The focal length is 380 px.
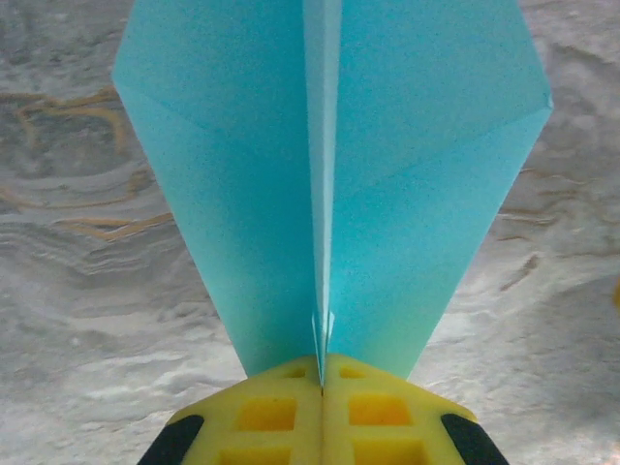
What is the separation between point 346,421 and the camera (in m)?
0.062

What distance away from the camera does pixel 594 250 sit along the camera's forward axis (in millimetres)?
179

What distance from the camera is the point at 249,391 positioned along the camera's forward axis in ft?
0.236

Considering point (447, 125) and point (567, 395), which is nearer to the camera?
point (447, 125)

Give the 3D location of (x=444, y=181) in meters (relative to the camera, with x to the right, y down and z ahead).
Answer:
(0.022, -0.009, 0.065)

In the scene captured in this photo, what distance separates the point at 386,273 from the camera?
0.250 feet

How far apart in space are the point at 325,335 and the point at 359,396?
14mm

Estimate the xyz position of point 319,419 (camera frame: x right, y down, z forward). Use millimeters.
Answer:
(1, 31, 62)

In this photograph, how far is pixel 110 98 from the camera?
0.394 feet

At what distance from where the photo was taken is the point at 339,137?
0.211 feet

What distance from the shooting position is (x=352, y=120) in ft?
0.211

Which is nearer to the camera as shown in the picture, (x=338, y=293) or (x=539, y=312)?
(x=338, y=293)

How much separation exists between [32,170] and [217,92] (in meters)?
0.088

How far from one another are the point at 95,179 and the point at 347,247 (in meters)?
0.094

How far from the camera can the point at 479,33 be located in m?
0.062

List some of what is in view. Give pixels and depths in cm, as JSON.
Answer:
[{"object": "light cyan-blue paper plane", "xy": [242, 194], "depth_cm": 6.9}]

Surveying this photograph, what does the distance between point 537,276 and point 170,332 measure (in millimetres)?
157

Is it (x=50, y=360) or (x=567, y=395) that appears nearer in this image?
(x=50, y=360)
